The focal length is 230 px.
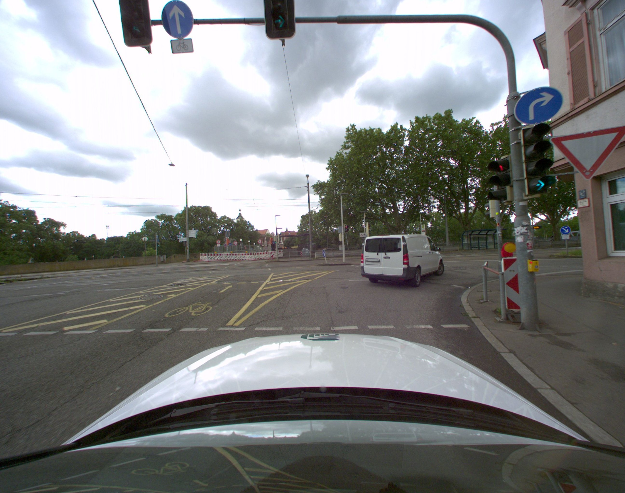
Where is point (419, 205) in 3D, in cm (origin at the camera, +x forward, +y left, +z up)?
(3476, -1522, 588)

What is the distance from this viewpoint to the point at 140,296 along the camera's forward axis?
7816 millimetres

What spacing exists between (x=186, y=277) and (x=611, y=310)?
16136 mm

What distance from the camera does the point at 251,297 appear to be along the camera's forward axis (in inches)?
275

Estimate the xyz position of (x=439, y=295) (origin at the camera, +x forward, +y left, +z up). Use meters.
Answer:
(6.97, -3.65, -1.50)

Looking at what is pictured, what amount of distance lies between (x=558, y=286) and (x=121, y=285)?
17062 millimetres

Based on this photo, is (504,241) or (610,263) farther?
(504,241)

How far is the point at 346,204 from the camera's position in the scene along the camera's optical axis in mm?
28383

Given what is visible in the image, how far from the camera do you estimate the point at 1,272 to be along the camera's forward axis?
2853 centimetres

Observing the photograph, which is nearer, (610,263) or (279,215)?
(610,263)

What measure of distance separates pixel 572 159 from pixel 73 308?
37.7ft

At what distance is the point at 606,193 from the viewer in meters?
5.20

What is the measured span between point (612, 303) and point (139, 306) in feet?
36.6

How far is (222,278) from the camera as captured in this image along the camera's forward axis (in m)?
11.9

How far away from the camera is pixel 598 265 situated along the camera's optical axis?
524 centimetres

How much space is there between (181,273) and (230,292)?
10.7m

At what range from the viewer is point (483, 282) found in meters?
5.94

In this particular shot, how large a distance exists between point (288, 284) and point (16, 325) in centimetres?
687

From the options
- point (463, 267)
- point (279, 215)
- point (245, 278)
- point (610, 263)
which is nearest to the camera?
point (610, 263)

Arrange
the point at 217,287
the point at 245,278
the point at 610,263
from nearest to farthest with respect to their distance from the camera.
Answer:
the point at 610,263 < the point at 217,287 < the point at 245,278

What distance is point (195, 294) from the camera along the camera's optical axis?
25.9 ft

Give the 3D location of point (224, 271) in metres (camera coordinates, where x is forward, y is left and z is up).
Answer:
(15.78, 6.23, -1.78)
